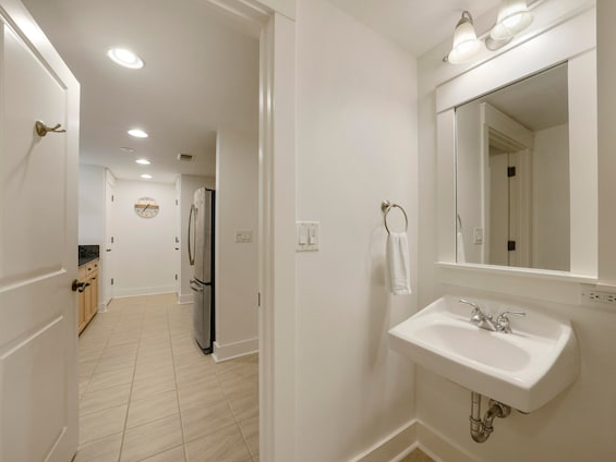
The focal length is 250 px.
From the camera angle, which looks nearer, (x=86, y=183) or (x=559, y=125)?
(x=559, y=125)

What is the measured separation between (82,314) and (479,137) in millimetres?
4455

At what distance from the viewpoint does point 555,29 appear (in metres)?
1.00

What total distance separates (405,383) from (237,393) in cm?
135

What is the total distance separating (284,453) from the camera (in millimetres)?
1009

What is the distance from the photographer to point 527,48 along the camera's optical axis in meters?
1.09

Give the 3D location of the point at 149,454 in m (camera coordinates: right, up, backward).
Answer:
(-0.90, -1.29, -1.47)

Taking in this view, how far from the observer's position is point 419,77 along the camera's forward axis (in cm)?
155

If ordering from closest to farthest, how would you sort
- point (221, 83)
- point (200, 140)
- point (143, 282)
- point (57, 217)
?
point (57, 217), point (221, 83), point (200, 140), point (143, 282)

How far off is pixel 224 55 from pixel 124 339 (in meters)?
3.28

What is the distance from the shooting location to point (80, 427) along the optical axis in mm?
1678

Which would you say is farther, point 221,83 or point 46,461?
point 221,83

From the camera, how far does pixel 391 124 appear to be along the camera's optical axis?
143cm

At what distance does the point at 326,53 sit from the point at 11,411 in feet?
6.19

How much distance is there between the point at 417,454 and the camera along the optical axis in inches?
55.2

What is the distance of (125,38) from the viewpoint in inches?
56.5

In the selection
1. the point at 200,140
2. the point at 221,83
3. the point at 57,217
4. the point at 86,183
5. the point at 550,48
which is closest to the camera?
the point at 550,48

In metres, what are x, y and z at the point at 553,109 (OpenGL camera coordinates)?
(1.11, 0.55, -1.04)

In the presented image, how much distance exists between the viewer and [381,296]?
1.37 m

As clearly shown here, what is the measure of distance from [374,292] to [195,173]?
432cm

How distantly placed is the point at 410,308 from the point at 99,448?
6.66ft

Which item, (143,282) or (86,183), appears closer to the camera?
(86,183)

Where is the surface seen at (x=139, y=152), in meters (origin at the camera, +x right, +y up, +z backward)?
(-2.25, 1.06, -3.44)
